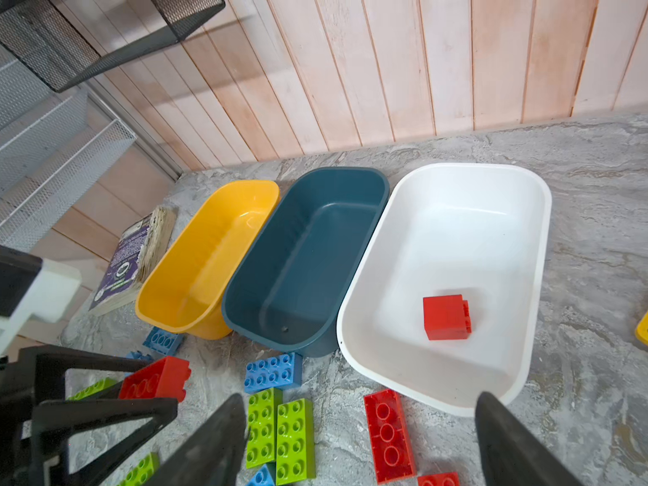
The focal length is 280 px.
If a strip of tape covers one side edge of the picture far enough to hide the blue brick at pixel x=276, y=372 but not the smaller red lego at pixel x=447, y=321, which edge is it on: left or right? left
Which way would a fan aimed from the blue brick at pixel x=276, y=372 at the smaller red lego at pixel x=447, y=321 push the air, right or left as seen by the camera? right
